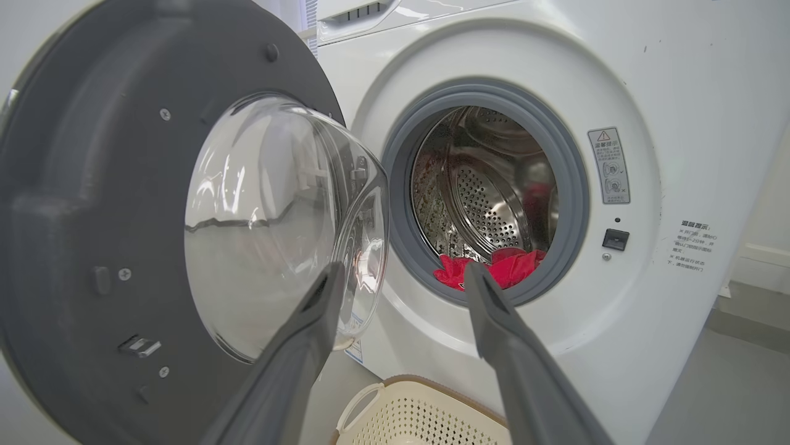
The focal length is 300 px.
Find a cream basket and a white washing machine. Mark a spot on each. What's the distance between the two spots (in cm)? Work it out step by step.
Cream basket: pixel (426, 418), depth ≈ 57.9 cm
White washing machine: pixel (648, 93), depth ≈ 26.6 cm
Offset in the image plane ≈ 50.0 cm
Depth offset = 57.9 − 26.6 = 31.3 cm
Total distance = √(offset in the image plane² + depth offset²) = √(50.0² + 31.3²) = 59.0 cm
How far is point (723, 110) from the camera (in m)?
0.236
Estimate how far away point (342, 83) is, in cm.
51.9
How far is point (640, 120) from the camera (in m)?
0.281
